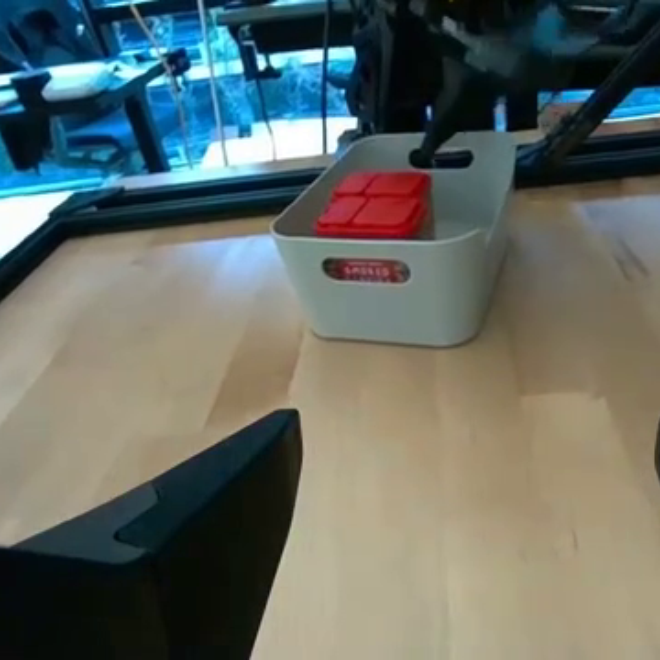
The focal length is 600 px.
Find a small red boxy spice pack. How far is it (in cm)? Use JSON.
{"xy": [378, 208], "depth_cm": 37.0}
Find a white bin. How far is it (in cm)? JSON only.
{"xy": [424, 310], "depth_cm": 36.9}
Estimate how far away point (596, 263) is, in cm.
45.0
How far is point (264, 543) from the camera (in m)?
0.09
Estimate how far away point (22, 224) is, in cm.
284.6
